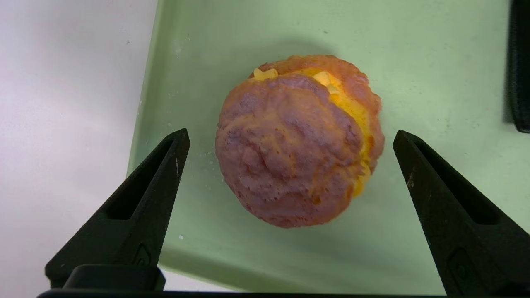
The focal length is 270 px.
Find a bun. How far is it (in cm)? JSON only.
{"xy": [295, 140], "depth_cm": 9.2}
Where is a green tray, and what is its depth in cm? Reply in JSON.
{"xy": [434, 61], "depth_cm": 13.7}
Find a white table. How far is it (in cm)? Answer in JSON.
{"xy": [61, 104], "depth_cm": 15.6}
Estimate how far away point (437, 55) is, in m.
0.136
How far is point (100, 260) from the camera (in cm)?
6.1
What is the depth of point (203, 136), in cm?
15.3
